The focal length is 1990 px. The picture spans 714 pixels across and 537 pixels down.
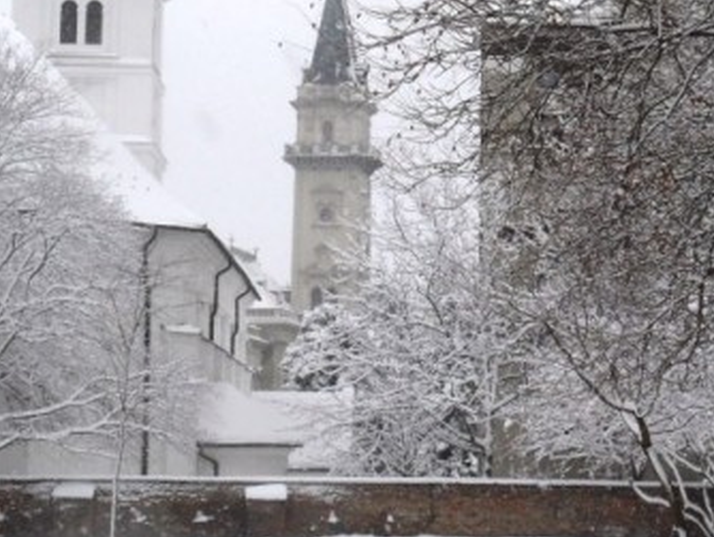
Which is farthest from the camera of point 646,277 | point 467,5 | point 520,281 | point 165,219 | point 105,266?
point 165,219

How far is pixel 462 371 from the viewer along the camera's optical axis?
154ft

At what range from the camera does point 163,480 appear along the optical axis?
133 ft

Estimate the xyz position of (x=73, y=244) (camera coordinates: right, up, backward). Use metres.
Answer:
(-6.07, 0.51, -43.09)

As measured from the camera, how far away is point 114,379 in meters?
40.8

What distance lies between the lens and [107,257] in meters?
44.9

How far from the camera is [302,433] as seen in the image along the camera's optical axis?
56.2 meters

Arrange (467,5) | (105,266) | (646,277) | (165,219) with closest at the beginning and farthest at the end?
(467,5) < (646,277) < (105,266) < (165,219)

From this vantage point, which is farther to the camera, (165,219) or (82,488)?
(165,219)

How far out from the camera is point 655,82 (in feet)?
47.1

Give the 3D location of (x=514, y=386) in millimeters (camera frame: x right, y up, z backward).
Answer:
(3729, -2787, -47292)

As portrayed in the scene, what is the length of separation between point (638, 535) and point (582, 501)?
1.30 metres

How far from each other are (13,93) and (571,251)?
29.9 m

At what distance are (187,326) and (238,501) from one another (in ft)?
56.2

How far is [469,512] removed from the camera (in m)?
39.7

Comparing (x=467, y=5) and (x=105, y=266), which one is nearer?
(x=467, y=5)

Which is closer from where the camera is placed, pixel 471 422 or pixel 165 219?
pixel 471 422

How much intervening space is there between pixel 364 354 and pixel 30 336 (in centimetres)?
1080

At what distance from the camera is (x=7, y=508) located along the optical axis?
40.0m

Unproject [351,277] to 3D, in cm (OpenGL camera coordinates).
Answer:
(-13, -22, -5214)

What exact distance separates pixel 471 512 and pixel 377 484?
6.45ft

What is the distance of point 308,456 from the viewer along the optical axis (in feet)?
174

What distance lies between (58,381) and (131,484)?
2909 millimetres
